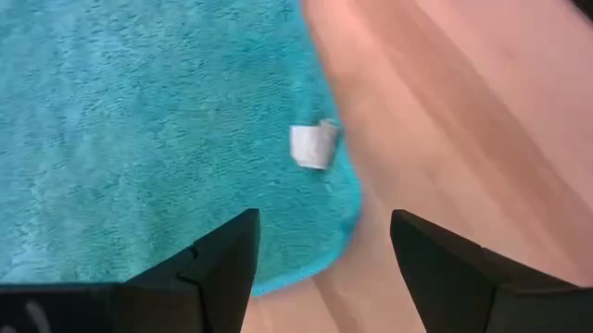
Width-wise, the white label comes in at 2.3 centimetres.
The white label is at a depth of 15.4 centimetres.
